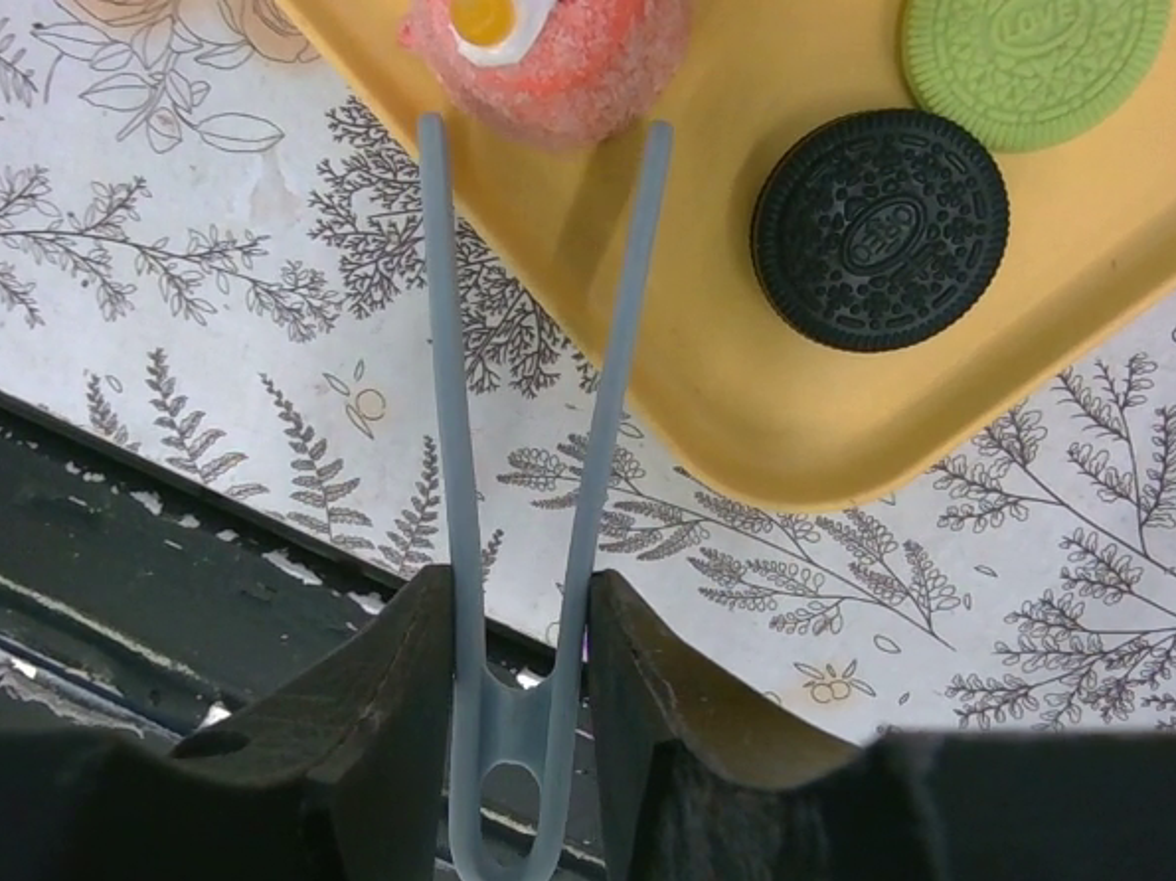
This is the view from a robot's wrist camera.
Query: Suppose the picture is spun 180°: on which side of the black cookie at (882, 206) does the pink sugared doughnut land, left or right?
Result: right
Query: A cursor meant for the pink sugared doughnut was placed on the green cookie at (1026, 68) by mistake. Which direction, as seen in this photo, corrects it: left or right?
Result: left
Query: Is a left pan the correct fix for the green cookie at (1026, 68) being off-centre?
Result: no
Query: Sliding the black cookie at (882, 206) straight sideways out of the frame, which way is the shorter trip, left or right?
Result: right
